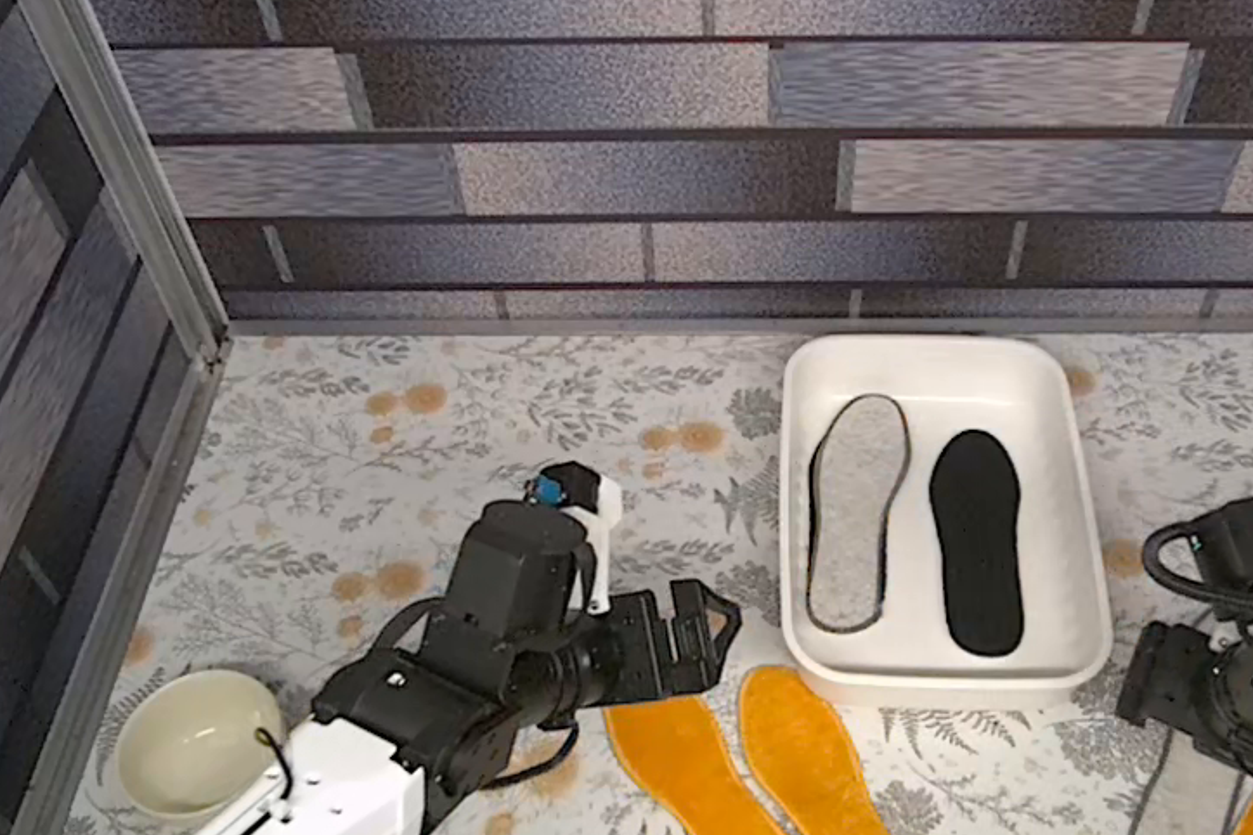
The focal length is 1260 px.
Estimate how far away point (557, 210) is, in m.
1.17
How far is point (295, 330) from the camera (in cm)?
125.2
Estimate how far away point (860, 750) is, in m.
0.95
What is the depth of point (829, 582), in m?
1.03
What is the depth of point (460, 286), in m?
1.25
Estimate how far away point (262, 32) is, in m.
1.03
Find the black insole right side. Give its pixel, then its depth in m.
(981, 548), 1.046 m
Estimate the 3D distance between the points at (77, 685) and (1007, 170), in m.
0.92
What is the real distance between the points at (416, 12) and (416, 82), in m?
0.07
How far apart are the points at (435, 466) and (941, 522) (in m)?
0.45
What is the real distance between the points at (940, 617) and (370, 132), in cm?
64.6
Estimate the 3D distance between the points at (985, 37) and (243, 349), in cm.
75.4
